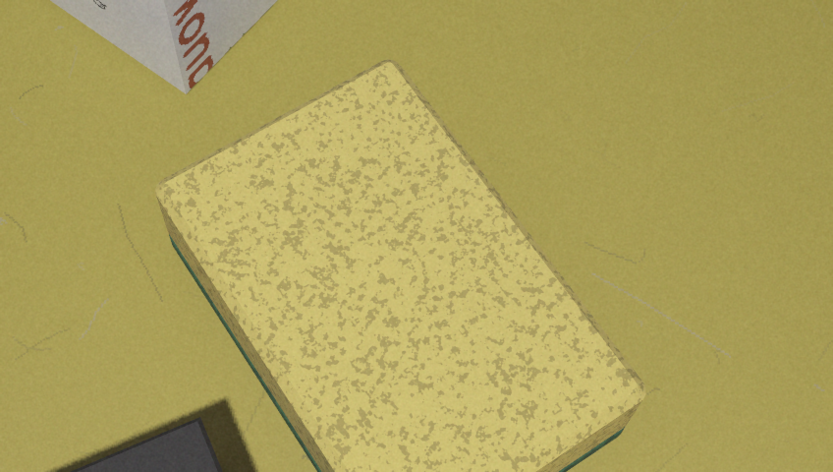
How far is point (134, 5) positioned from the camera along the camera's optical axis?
28.3 cm

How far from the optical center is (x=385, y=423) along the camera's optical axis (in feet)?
0.801

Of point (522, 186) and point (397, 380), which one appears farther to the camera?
point (522, 186)

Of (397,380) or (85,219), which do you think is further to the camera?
(85,219)

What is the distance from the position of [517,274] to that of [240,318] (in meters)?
0.056

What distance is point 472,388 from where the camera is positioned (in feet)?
0.813

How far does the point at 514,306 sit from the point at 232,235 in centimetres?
5.9

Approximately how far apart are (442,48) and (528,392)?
10.2 cm

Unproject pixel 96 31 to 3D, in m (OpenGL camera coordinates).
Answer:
(-0.078, 0.050, -0.310)

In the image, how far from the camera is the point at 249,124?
0.303m

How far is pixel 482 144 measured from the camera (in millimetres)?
303

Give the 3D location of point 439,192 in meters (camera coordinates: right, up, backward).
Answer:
(0.005, 0.009, -0.266)

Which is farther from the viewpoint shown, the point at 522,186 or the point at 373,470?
the point at 522,186

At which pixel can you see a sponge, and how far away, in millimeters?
(394,292), 256 millimeters

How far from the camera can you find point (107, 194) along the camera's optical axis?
0.962 ft

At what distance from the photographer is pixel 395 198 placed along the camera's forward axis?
26.5 centimetres

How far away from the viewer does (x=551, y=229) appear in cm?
29.4
